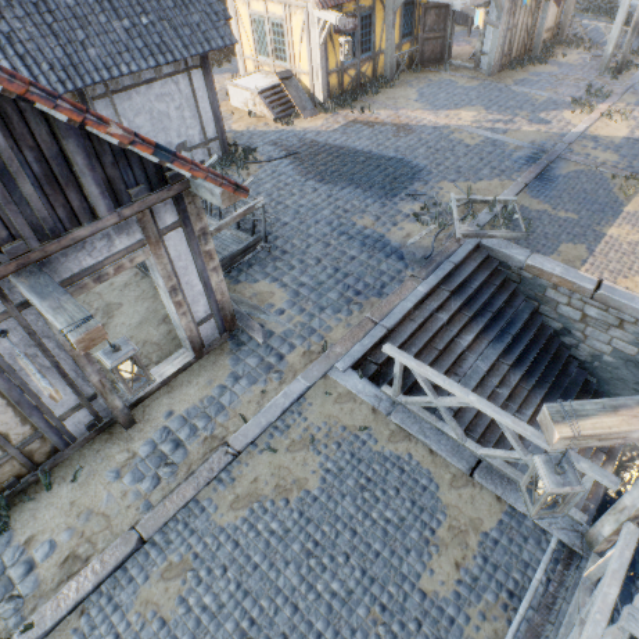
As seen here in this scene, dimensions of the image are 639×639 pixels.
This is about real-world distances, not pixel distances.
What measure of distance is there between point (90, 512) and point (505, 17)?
18360 millimetres

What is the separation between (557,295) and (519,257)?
1.12 metres

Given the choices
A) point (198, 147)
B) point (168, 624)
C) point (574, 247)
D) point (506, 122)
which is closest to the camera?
point (168, 624)

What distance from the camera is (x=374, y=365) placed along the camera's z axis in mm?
7374

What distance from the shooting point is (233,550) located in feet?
18.0

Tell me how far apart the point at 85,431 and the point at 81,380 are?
922 mm

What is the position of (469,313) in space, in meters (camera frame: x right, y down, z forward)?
(2.97, -0.12, 8.49)

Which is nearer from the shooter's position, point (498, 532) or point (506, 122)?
point (498, 532)

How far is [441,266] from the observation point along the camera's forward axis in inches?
341

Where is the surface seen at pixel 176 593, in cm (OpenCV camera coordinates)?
(-156, 305, 524)

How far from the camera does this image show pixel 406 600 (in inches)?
195

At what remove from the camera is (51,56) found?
8177mm

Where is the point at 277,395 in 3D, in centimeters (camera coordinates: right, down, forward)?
(-59, 114, 686)

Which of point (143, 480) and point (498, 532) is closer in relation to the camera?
point (498, 532)

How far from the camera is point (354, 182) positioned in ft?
36.7

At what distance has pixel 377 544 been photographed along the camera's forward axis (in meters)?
5.37

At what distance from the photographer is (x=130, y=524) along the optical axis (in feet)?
19.1

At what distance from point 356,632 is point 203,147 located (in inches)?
413

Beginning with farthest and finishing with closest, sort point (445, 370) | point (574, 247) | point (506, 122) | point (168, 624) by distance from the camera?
point (506, 122)
point (574, 247)
point (445, 370)
point (168, 624)

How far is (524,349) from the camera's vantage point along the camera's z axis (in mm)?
8919

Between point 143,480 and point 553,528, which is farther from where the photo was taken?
point 143,480

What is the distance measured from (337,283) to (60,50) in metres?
6.60

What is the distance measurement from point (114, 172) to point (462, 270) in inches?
256
